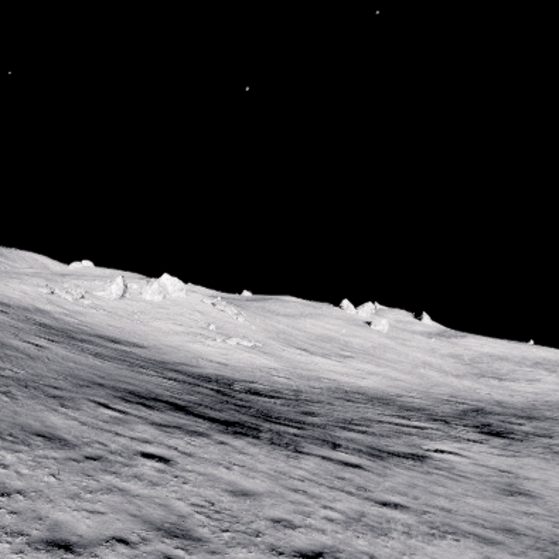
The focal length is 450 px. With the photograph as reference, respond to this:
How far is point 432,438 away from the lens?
2224 cm

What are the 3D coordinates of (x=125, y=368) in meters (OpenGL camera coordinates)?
(-7.09, -4.14, -20.00)

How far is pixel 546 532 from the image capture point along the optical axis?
12.1m

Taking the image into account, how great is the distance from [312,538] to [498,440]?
68.9 feet

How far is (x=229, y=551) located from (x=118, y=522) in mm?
1787

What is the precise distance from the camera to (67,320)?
32308mm

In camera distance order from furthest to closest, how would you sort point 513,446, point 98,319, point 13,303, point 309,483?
point 98,319, point 13,303, point 513,446, point 309,483

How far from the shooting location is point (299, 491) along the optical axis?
1023 cm

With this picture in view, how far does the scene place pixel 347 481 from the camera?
1198cm

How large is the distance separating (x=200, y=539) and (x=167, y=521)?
25.6 inches

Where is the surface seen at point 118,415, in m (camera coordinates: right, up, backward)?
(-4.46, -3.77, -11.99)

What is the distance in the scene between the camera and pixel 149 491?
7.99 metres

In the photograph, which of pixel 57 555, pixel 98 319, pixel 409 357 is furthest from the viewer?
pixel 409 357

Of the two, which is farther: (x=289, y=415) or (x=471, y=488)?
(x=289, y=415)

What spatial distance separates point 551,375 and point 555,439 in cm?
5289

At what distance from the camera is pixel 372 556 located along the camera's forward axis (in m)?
8.04

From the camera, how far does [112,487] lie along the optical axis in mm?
7727

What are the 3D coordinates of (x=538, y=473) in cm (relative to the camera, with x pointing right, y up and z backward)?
(1064, -812, -1933)

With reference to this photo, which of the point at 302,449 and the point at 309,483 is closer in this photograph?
the point at 309,483

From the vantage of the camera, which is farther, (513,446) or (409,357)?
(409,357)

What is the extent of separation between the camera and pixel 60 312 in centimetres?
3428

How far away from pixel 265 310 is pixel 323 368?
30551 millimetres

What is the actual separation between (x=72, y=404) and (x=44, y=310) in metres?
24.4
